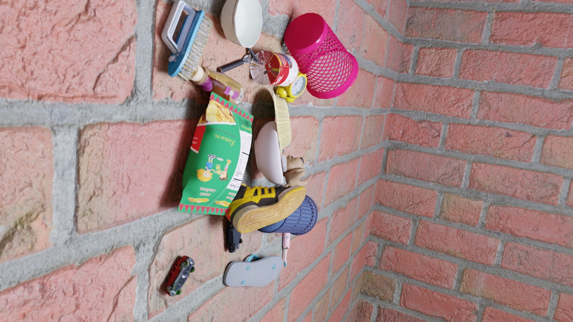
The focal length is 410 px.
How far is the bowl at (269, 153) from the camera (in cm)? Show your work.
Opposite edges: (269, 121), (279, 185)
Real size across the view ≈ 17.8 cm
Size in pixels = √((279 − 269)² + (185 − 121)²) = 65 px
Depth = focal length × real size ÷ size in pixels = 410 × 17.8 ÷ 65 = 112.3 cm
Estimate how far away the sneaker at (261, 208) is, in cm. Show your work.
Opposite edges: (229, 204), (299, 206)
Real size across the view ≈ 18.3 cm
Size in pixels = √((299 − 229)² + (206 − 204)²) = 70 px
Depth = focal length × real size ÷ size in pixels = 410 × 18.3 ÷ 70 = 107.2 cm
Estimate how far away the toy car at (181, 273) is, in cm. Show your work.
Opposite edges: (190, 257), (168, 294)
Real size across the view ≈ 9.6 cm
Size in pixels = √((190 − 168)² + (294 − 257)²) = 43 px
Depth = focal length × real size ÷ size in pixels = 410 × 9.6 ÷ 43 = 91.5 cm
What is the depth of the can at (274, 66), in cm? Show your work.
Opposite edges: (249, 68), (298, 68)
Real size across the view ≈ 12.9 cm
Size in pixels = 298 − 249 = 49 px
Depth = focal length × real size ÷ size in pixels = 410 × 12.9 ÷ 49 = 107.9 cm
